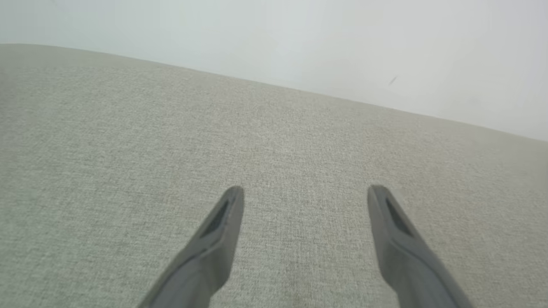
- point-to-point distance the surface at (363,277)–the surface at (428,108): 0.536 meters
- depth difference (the surface at (428,108) farther than the surface at (363,277)): 0.436 meters
- depth order the surface at (96,135) vs the surface at (461,151) - farther: The surface at (461,151)
- depth diff the surface at (143,9) - the surface at (233,160): 0.292 meters
- depth to the surface at (270,154): 0.260 meters
